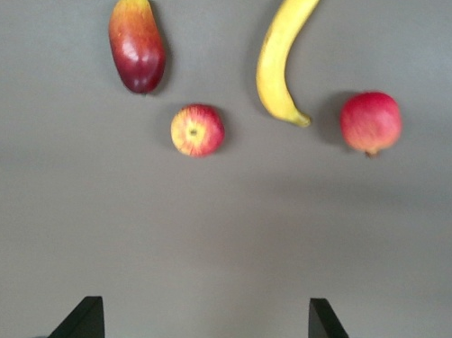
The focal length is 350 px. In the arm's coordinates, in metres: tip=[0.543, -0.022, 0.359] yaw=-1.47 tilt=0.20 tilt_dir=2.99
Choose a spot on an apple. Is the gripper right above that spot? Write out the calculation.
Apple: pixel (198, 130)
Going straight down, the gripper lands at: (233, 157)
Gap right in the image ≈ -0.042 m
Gap up in the image ≈ 0.049 m
Image right, in the arm's axes = (cos(yaw), sin(yaw)) = (cos(-1.47), sin(-1.47)) = (0.101, -0.995)
Image up, in the arm's axes = (-sin(yaw), cos(yaw)) = (0.995, 0.101)
Move = gap right × image right + gap up × image up = -0.042 × (0.101, -0.995) + 0.049 × (0.995, 0.101) = (0.045, 0.047) m
Goal = tip + move = (0.543, -0.022) + (0.045, 0.047) = (0.588, 0.025) m
Length of the move = √(0.045² + 0.047²) = 0.065 m
Lined up (within 0.02 m)? 0.065 ≥ 0.02, so no
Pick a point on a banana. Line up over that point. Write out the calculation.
Banana: pixel (300, 3)
Going straight down, the gripper lands at: (233, 157)
Gap right in the image ≈ 0.086 m
Gap up in the image ≈ 0.200 m
Image right, in the arm's axes = (cos(yaw), sin(yaw)) = (cos(-1.47), sin(-1.47)) = (0.101, -0.995)
Image up, in the arm's axes = (-sin(yaw), cos(yaw)) = (0.995, 0.101)
Move = gap right × image right + gap up × image up = 0.086 × (0.101, -0.995) + 0.200 × (0.995, 0.101) = (0.208, -0.065) m
Goal = tip + move = (0.543, -0.022) + (0.208, -0.065) = (0.751, -0.087) m
Length of the move = √(0.208² + (-0.065)²) = 0.218 m
Lined up before moving (within 0.02 m)? 0.218 ≥ 0.02, so no
